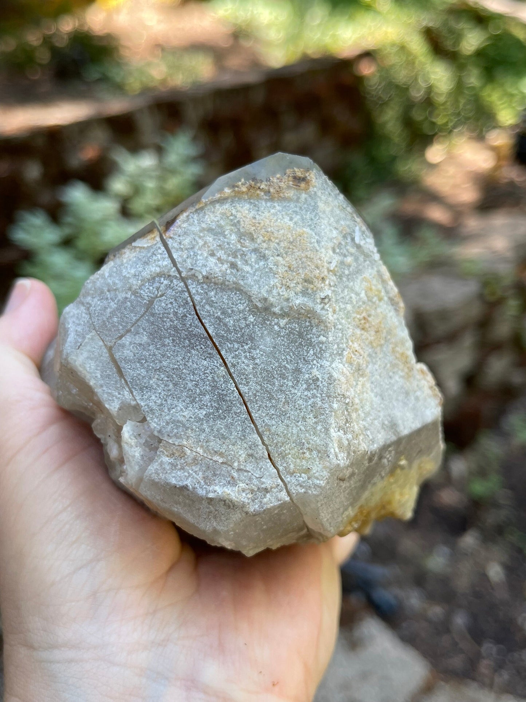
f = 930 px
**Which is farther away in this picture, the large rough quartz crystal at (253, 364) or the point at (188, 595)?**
The point at (188, 595) is farther.

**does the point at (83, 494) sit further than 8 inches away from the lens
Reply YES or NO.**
YES.

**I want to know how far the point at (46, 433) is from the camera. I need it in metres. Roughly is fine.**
The depth is 0.27 metres.

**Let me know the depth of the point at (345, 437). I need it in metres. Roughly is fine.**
About 0.23 metres.

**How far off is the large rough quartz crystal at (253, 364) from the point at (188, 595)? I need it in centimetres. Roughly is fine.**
Roughly 8 centimetres.

